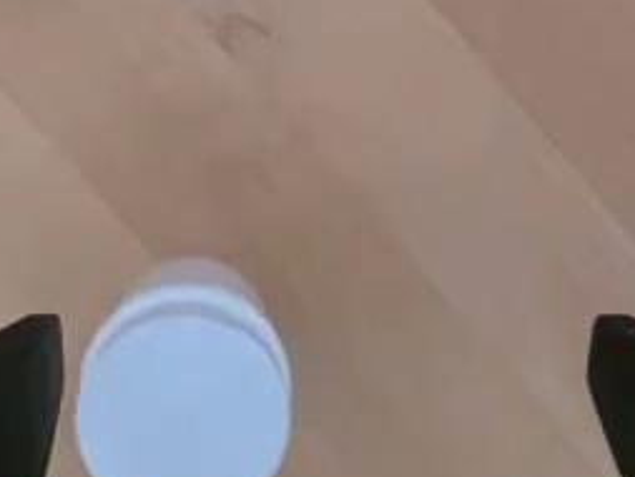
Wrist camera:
What's the distance between the spot at [470, 151] and the pill bottle at [184, 415]? In millimetres, please.
Answer: 110 millimetres.
Which has more distance from the camera: the spot at [435, 249] or the pill bottle at [184, 415]?
Answer: The spot at [435, 249].
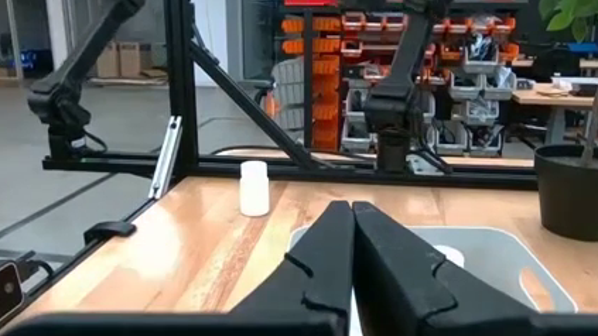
What's the distance between the spot at [395, 74] and the wooden table at [202, 259]? In millimetres, please.
Answer: 431 millimetres.
Which has more distance from the camera: the single white pill bottle at [255, 189] or the wooden table at [202, 259]?
Answer: The single white pill bottle.
